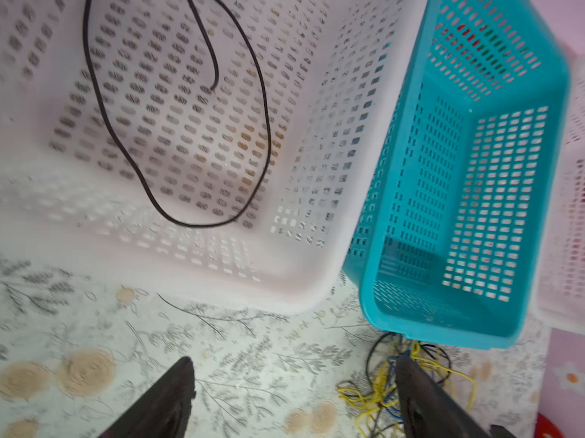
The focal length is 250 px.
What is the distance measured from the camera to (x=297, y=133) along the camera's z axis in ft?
0.858

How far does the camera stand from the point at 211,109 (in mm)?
235

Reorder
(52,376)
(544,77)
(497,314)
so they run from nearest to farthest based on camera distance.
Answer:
(52,376) → (497,314) → (544,77)

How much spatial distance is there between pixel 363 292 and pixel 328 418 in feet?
0.725

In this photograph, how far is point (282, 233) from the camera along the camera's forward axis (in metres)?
0.229

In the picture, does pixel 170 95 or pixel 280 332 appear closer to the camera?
pixel 170 95

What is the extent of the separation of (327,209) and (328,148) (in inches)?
2.31

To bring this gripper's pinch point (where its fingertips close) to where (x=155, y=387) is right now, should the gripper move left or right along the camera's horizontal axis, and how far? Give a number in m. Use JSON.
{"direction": "left", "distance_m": 0.044}

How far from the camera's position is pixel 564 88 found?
315mm

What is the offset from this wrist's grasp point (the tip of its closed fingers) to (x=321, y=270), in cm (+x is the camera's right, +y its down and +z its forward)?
(2.0, -2.0, 8.4)

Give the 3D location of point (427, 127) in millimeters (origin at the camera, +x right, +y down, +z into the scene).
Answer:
(196, -123, 357)

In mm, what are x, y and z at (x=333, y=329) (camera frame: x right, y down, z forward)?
(52, 132, 305)

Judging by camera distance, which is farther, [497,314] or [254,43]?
[497,314]

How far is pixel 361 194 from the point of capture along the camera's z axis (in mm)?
183

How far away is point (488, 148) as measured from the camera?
0.366 metres

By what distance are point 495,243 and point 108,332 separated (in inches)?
17.86

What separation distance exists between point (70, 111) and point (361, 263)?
260 millimetres

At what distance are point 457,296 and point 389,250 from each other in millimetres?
116

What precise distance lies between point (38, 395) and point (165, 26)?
304 millimetres

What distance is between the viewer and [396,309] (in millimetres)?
224

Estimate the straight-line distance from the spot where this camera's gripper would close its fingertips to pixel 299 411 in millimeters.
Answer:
257

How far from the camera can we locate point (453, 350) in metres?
0.405

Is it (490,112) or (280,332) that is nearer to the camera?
(280,332)

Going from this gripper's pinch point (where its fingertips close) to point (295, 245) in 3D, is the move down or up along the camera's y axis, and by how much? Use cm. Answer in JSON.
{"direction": "up", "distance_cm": 3.3}

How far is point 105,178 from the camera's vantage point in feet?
0.685

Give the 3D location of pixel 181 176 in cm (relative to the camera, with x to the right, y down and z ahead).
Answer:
(-10.2, -3.6, 23.1)

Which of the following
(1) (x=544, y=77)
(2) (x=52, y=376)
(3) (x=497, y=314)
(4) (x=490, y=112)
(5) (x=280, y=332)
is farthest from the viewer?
(4) (x=490, y=112)
